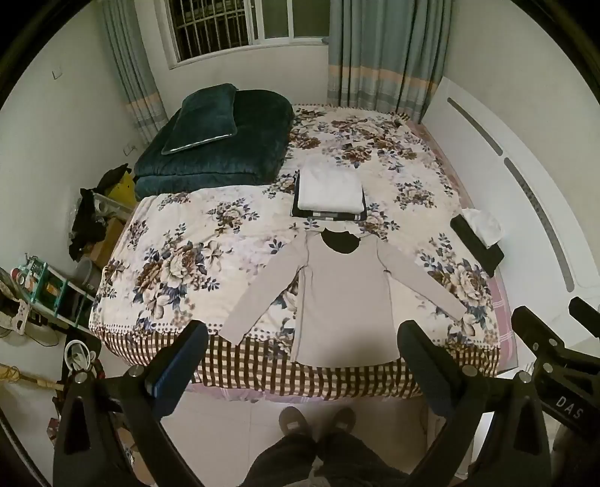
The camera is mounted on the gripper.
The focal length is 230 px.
**Question:** Give the pixel coordinates of a floral bed.
**Answer:** (188, 240)

**Question:** camera to the spot at pixel (333, 112) distance pls
Reply in plain English.
**Answer:** 51.8 in, roughly.

